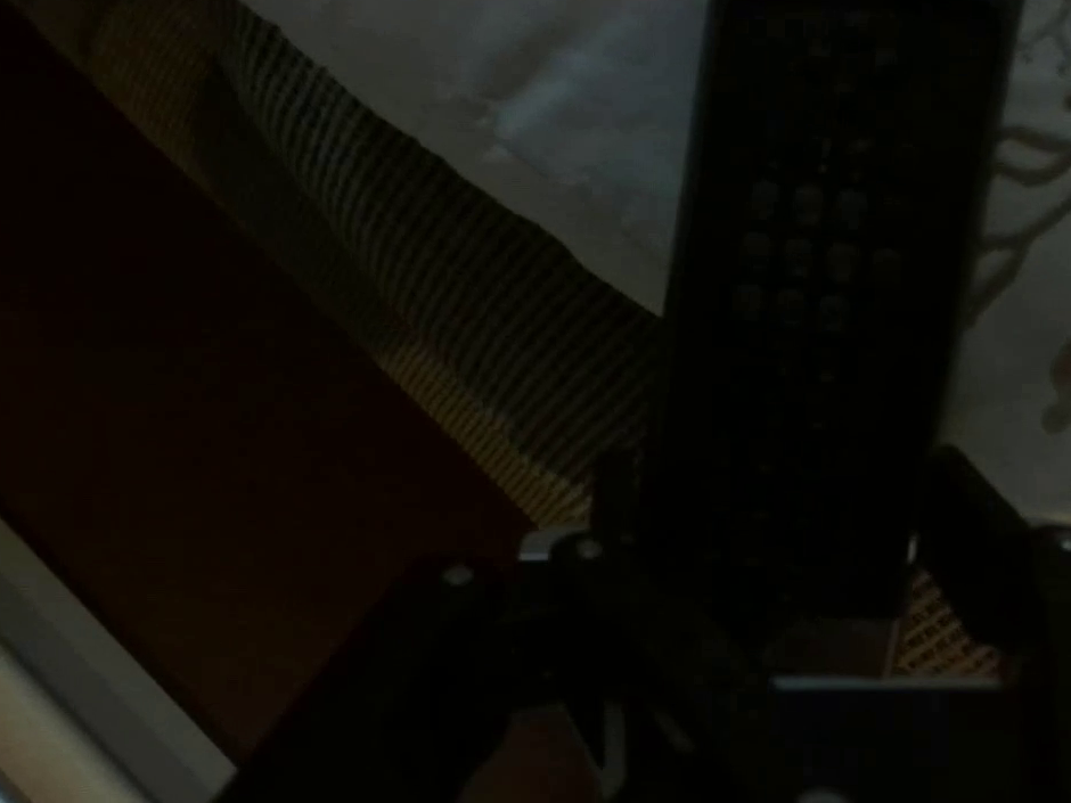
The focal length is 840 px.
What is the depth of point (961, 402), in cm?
17.1
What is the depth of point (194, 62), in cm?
32.7
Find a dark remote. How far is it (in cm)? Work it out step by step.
Position in the image: (851, 87)
Endpoints: (672, 273), (956, 316)
Span in the image = √((956 - 672)² + (316 - 273)²) = 287 px
Physical span ≈ 5.0 cm
Distance from the camera = focal length × physical span / span in the image = 840 × 5.0 / 287 = 14.6 cm
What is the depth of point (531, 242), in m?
0.234
